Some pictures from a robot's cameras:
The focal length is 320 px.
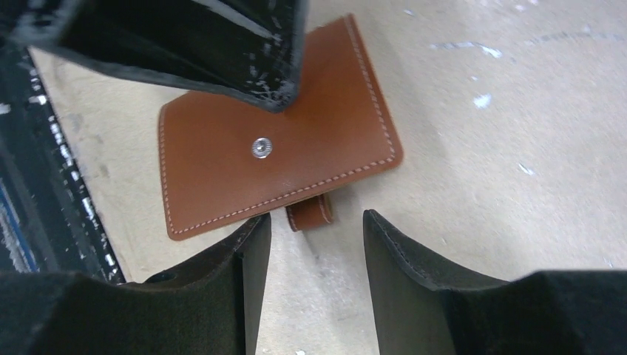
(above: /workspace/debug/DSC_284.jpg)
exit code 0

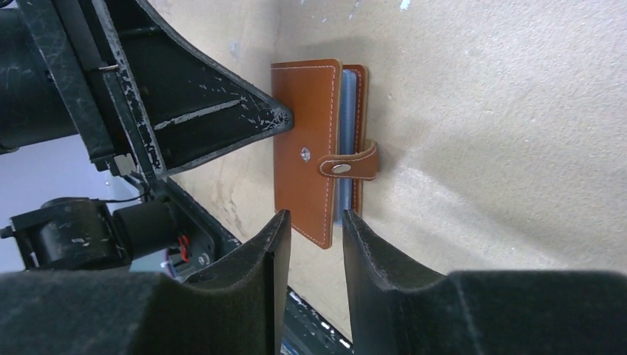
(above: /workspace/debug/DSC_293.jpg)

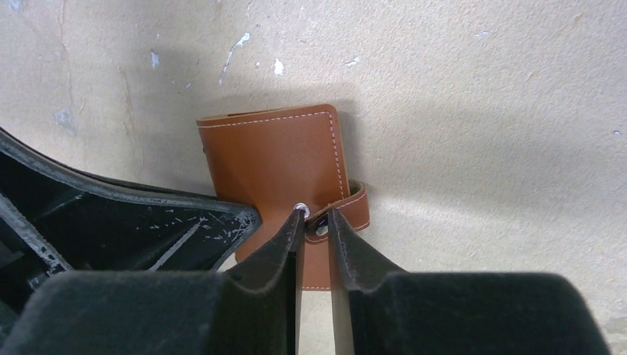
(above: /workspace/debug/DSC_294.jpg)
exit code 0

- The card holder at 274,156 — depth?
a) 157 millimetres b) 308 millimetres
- a
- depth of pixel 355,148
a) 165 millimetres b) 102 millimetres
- a
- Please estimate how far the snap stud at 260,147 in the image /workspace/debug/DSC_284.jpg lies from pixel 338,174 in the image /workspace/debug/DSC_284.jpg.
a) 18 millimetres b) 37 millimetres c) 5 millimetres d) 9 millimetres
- b
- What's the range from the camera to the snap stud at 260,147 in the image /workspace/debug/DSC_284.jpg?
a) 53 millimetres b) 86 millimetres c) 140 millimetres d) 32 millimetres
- c
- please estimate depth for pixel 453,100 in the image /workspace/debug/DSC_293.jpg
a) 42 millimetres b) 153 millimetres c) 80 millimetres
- b
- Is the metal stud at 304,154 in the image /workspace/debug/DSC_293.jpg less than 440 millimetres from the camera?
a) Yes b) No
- a
